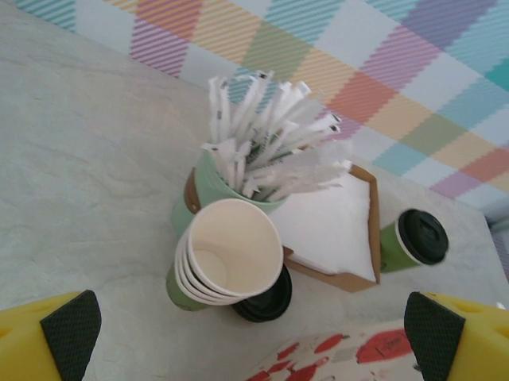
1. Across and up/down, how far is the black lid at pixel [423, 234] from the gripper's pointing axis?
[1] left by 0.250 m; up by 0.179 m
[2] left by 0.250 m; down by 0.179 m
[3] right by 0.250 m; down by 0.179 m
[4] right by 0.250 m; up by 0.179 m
3
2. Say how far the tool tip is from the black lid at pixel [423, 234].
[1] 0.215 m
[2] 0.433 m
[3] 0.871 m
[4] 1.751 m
2
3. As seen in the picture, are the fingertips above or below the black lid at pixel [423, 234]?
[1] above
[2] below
2
